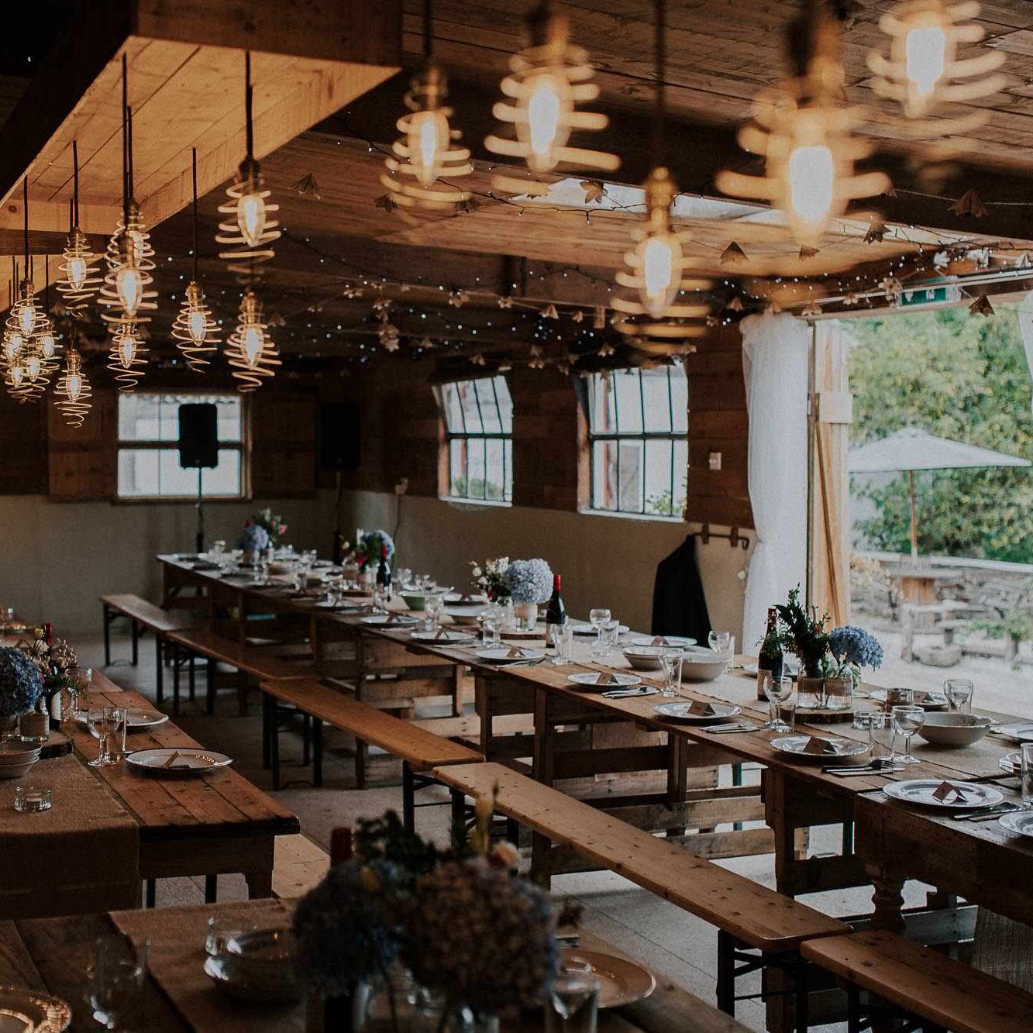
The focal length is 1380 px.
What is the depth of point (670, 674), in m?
5.422
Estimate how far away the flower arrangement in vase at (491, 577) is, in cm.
744.9
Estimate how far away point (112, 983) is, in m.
1.924
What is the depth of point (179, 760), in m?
3.984
